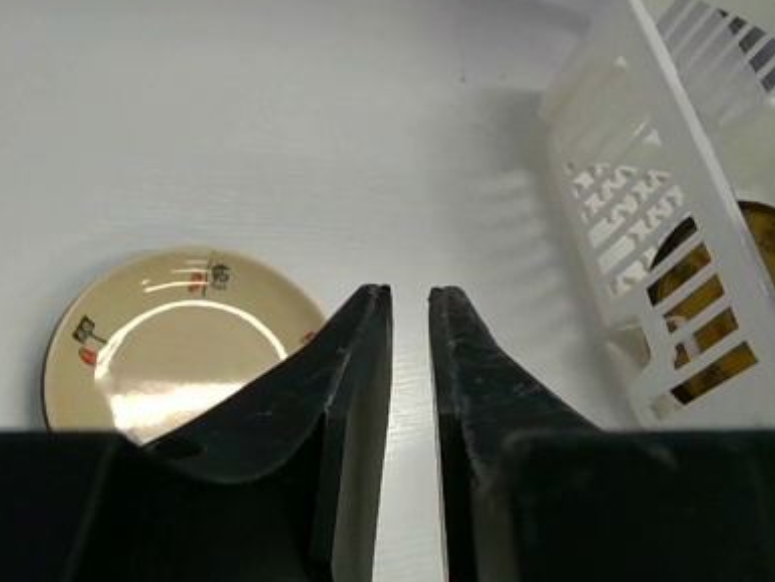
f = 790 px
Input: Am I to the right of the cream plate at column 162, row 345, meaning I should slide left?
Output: Yes
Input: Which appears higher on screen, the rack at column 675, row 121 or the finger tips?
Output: In the photo, the rack at column 675, row 121 appears higher than the finger tips.
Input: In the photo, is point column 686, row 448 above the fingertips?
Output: No.
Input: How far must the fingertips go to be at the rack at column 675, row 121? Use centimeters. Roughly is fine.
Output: That's about 37 centimeters.
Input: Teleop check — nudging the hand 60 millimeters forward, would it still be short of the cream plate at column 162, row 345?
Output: Yes
